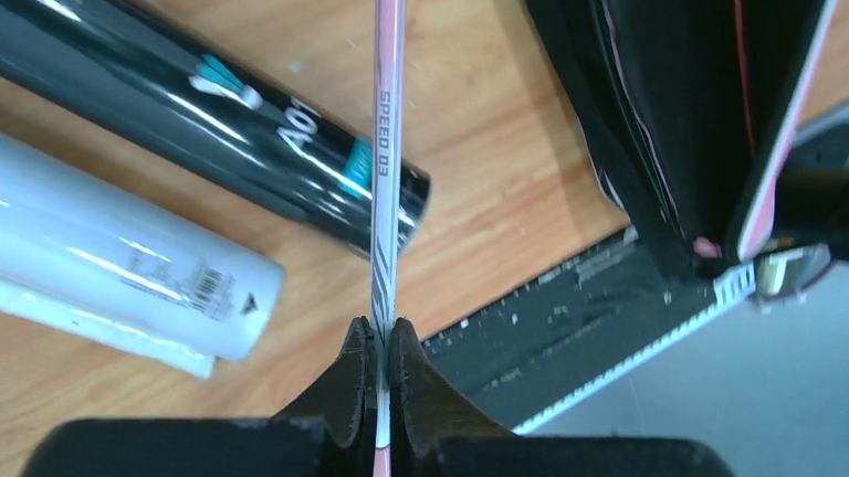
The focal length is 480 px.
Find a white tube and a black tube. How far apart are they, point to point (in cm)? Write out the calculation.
White tube: pixel (17, 214), depth ≈ 21.8 cm
Black tube: pixel (95, 52), depth ≈ 20.8 cm
Offset in the image plane ≈ 8.2 cm
Depth offset = 21.8 − 20.8 = 1.0 cm
Straight-line distance = √(offset in the image plane² + depth offset²) = √(8.2² + 1.0²) = 8.3 cm
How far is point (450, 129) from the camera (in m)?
0.329
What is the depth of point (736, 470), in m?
0.526
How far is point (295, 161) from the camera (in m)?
0.245
